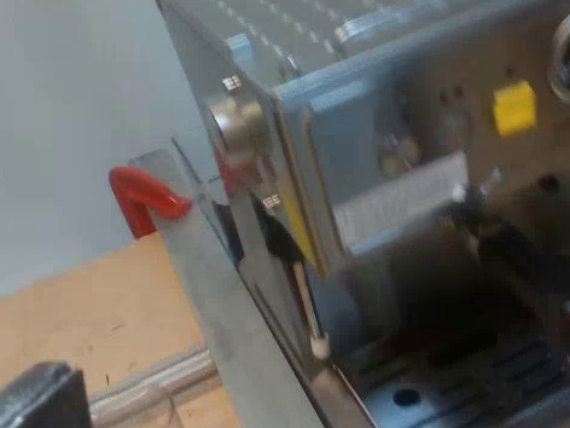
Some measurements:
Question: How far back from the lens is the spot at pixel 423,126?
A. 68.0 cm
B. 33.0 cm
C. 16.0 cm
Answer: B

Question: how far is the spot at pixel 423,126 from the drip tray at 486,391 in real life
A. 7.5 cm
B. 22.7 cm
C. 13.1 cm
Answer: B

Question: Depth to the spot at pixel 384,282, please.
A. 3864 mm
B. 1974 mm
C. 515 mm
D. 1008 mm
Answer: C

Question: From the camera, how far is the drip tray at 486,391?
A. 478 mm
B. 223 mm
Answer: A

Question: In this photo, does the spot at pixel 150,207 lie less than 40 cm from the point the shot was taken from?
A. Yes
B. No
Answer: B

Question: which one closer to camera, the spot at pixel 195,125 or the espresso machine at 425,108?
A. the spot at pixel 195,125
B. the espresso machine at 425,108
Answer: B

